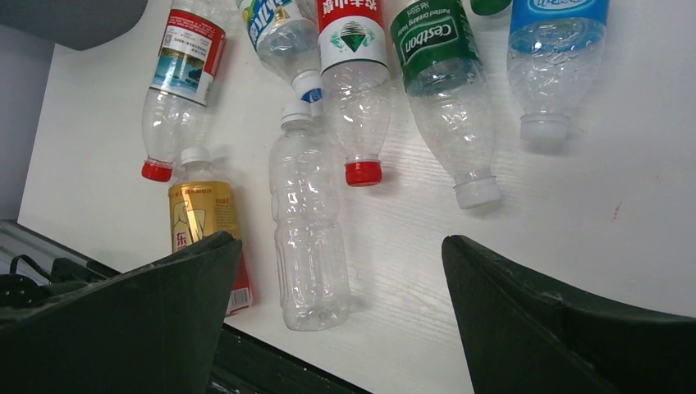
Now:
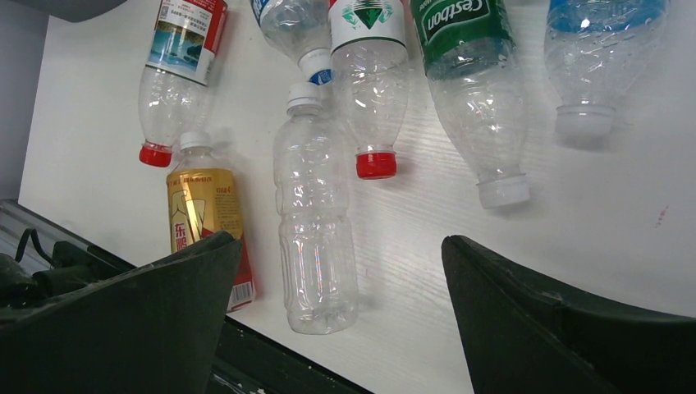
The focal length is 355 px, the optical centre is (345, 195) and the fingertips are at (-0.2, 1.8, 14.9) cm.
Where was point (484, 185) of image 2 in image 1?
[459, 187]
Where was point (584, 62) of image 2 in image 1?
[540, 78]
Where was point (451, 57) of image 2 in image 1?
[427, 75]
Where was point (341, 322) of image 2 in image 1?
[333, 320]
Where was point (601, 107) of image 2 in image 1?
[557, 116]
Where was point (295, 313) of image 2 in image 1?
[290, 312]
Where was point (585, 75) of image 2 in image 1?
[541, 88]
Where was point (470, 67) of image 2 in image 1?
[443, 84]
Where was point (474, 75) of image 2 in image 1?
[448, 91]
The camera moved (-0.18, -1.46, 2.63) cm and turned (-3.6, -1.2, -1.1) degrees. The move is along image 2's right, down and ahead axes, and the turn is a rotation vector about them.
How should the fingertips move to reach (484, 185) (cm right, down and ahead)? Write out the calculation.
Match in image 1: (459, 187)
Lens distortion: small
With the camera's turn undone = (459, 187) rotated by (3.6, 1.2, 1.1) degrees = (468, 167)
Disparity in y = 167 - 185 = -18 px
Pixels from centre = 167 - 195 = -28 px
Depth = (focal length * move down - pixels from centre * move ahead) / disparity = (355 * (-1.46) - (-28) * 2.63) / (-18) = (-518.3 - (-73.64)) / (-18) = -444.66 / (-18) = 24.7 cm
Right of the camera = (x - centre x) * depth / focal length = (484 - 345) * 24.7 / 355 = 9.7 cm
Down from the camera = (y - centre y) * depth / focal length = (185 - 195) * 24.7 / 355 = -0.7 cm
Offset = (right, down, depth) - fingertips = (9.7, -0.7, 24.7) - (-0.2, 1.8, 14.9) = (9.9, -2.5, 9.8) cm
If I closed now, would that point be between the fingertips? no
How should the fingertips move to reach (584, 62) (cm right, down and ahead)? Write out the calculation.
Match in image 1: (540, 78)
Lens distortion: small
With the camera's turn undone = (540, 78) rotated by (3.6, 1.2, 1.1) degrees = (557, 55)
Disparity in x = 557 - 584 = -27 px
Pixels from centre = 557 - 345 = 212 px
Depth = (focal length * move right - pixels from centre * move ahead) / disparity = (355 * (-0.18) - 212 * 2.63) / (-27) = (-63.9 - 557.56) / (-27) = -621.46 / (-27) = 23.0 cm
Right of the camera ~ 15.7 cm
Down from the camera ~ -8.7 cm
Offset = (right, down, depth) - fingertips = (15.7, -8.7, 23.0) - (-0.2, 1.8, 14.9) = (15.9, -10.5, 8.1) cm
If I closed now, would that point be between the fingertips? no
